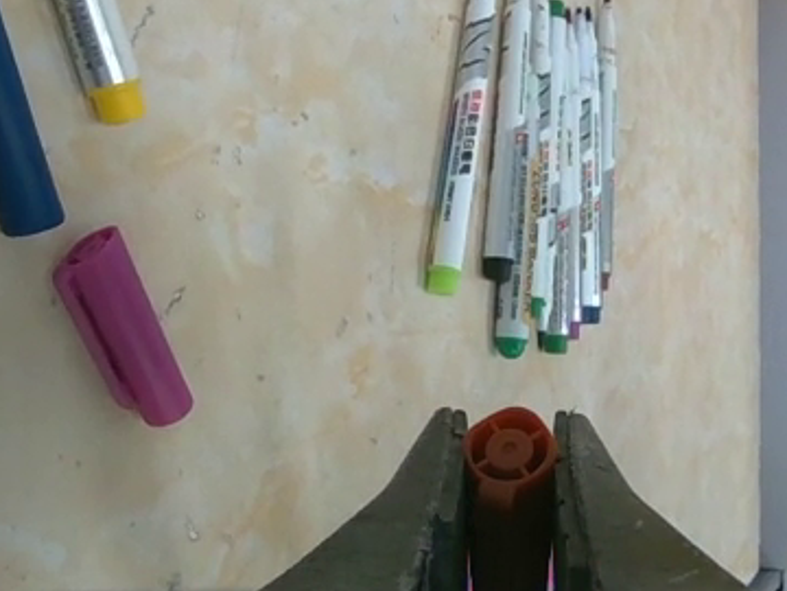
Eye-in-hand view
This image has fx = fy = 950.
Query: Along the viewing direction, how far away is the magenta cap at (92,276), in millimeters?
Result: I'd estimate 179 mm.
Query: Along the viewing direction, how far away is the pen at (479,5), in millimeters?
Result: I'd estimate 319 mm.
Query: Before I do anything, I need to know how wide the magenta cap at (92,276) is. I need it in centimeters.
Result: I'd estimate 1.4 cm.
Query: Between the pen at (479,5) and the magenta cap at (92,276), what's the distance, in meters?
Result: Around 0.184 m, point to point.
